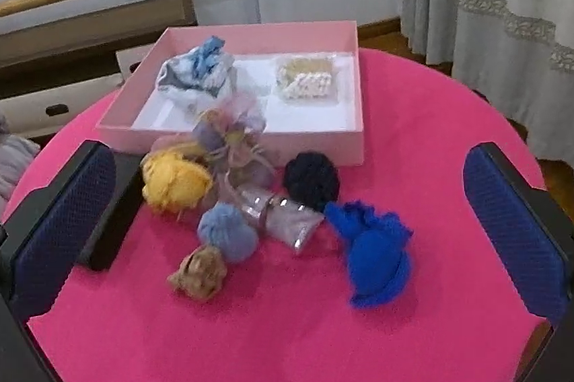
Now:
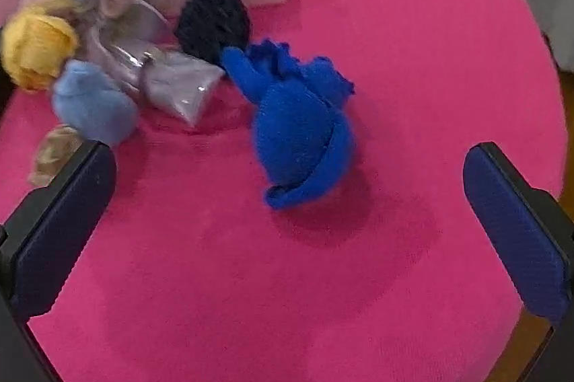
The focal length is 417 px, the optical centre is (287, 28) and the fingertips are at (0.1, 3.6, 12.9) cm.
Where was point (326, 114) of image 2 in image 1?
[394, 251]
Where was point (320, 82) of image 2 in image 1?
[391, 229]
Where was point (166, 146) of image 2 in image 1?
[277, 266]
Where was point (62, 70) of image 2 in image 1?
[201, 205]
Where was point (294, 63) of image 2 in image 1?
[374, 216]
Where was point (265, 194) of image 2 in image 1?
[349, 299]
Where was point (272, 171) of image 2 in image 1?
[358, 285]
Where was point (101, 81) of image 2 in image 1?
[237, 219]
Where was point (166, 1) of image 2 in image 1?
[276, 157]
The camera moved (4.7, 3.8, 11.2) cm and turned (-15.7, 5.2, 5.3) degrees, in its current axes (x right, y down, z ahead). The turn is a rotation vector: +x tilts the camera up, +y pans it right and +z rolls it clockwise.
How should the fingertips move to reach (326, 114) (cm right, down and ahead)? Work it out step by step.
Match in image 1: (394, 251)
Lens distortion: too large to triangulate
Depth: about 18.8 cm
Right of the camera = (x - centre x) * depth / focal length = (326 - 287) * 18.8 / 417 = 1.8 cm
Down from the camera = (y - centre y) * depth / focal length = (114 - 28) * 18.8 / 417 = 3.9 cm
Offset = (right, down, depth) - fingertips = (1.8, 3.9, 18.8) - (0.1, 3.6, 12.9) = (1.7, 0.3, 5.9) cm
Between the fingers? no
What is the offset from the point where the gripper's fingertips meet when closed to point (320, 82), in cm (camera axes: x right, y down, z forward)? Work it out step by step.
Match in image 1: (391, 229)
Lens distortion: too large to triangulate
Depth: about 19.8 cm
Right of the camera = (x - centre x) * depth / focal length = (320 - 287) * 19.8 / 417 = 1.6 cm
Down from the camera = (y - centre y) * depth / focal length = (82 - 28) * 19.8 / 417 = 2.6 cm
Offset = (right, down, depth) - fingertips = (1.6, 2.6, 19.8) - (0.1, 3.6, 12.9) = (1.5, -1.0, 6.9) cm
Between the fingers? no
